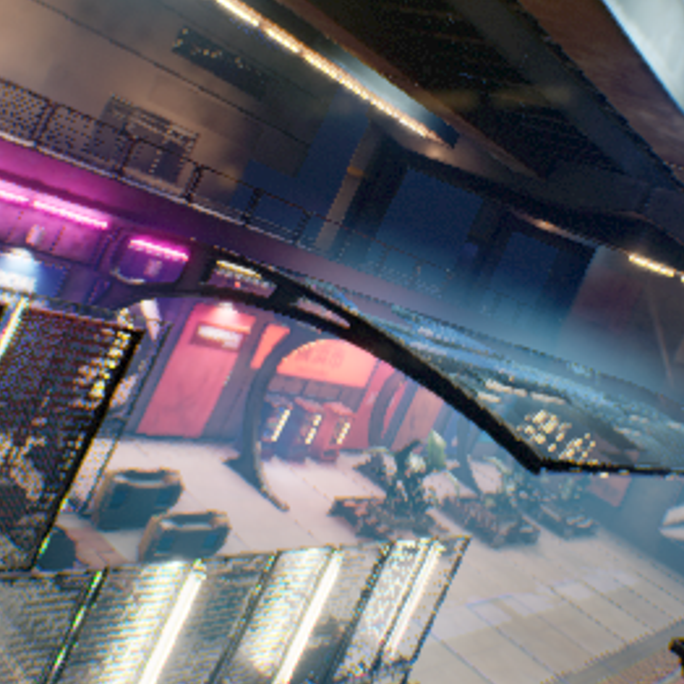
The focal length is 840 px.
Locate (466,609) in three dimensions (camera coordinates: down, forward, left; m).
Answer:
(7.44, 25.31, -3.67)

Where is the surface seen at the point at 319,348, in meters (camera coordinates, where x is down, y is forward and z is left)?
(0.02, 30.66, 0.70)

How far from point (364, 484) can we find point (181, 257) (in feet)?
41.9

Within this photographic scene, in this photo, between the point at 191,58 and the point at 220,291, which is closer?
the point at 220,291

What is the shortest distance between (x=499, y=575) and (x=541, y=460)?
16294 millimetres

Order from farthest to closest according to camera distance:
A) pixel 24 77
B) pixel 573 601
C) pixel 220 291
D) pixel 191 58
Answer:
1. pixel 191 58
2. pixel 24 77
3. pixel 573 601
4. pixel 220 291

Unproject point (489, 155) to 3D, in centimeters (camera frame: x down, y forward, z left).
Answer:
(-897, 3827, -705)

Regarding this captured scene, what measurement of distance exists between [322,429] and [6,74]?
23108 millimetres

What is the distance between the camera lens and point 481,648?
918 inches

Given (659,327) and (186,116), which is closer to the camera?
(659,327)

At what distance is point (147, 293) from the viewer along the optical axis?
68.0 feet

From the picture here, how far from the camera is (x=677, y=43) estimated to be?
49.8 ft

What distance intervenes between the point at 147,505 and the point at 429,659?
772 cm

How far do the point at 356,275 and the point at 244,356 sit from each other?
5.30 meters

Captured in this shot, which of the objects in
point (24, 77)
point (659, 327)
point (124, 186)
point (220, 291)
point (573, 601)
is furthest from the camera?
point (659, 327)

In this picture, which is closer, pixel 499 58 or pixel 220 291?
pixel 220 291

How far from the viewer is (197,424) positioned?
28071 mm

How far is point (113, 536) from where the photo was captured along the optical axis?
2042 cm

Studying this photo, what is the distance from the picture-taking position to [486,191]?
130 ft

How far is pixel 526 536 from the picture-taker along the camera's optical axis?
34.3 metres

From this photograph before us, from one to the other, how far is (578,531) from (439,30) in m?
24.0

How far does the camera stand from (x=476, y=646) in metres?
23.3

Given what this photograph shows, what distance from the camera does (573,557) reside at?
35147mm
